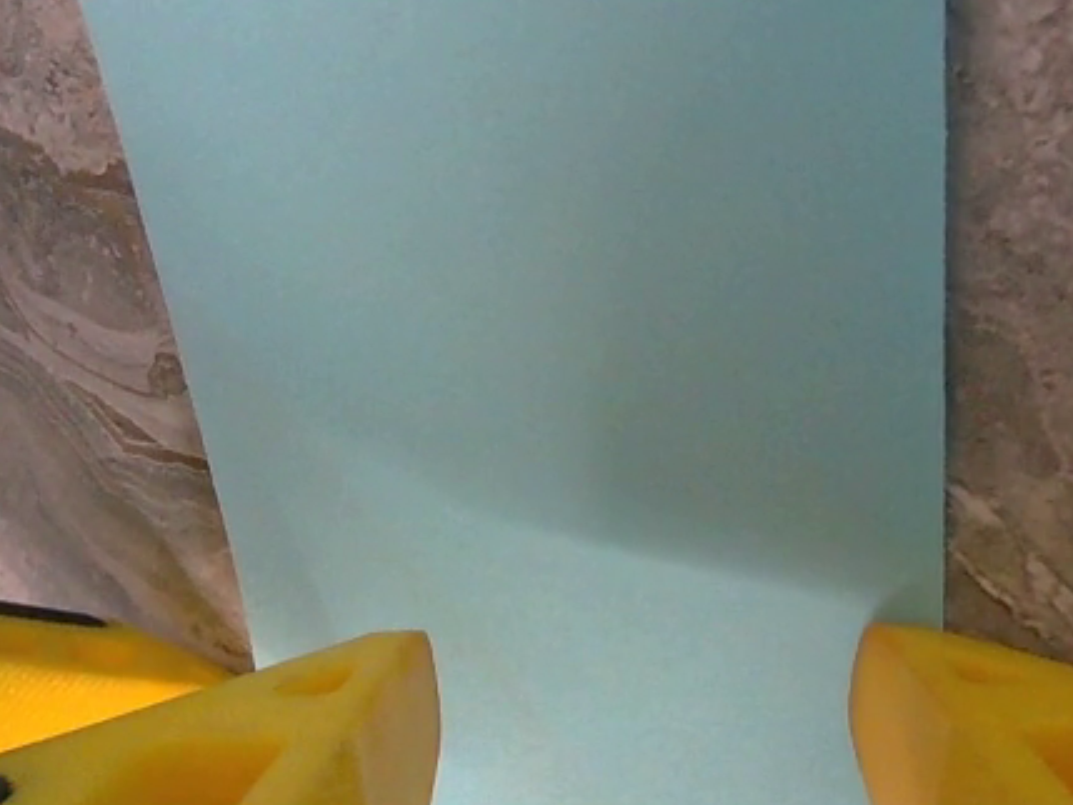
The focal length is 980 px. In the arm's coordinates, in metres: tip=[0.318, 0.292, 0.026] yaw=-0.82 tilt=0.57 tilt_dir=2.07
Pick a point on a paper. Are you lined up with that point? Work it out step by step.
Paper: at (518, 153)
Spot straight below the gripper: (705, 620)
Gap right in the picture ≈ -0.019 m
Gap up in the picture ≈ 0.048 m
Picture right, in the arm's axes = (cos(yaw), sin(yaw)) = (cos(-0.82), sin(-0.82)) = (0.682, -0.731)
Picture up, in the arm's axes = (-sin(yaw), cos(yaw)) = (0.731, 0.682)
Move = gap right × picture right + gap up × picture up = -0.019 × (0.682, -0.731) + 0.048 × (0.731, 0.682) = (0.022, 0.047) m
New position = tip + move = (0.318, 0.292) + (0.022, 0.047) = (0.340, 0.339) m
Length of the move = √(0.022² + 0.047²) = 0.052 m
Lined up (within 0.02 m)? 0.052 ≥ 0.02, so no
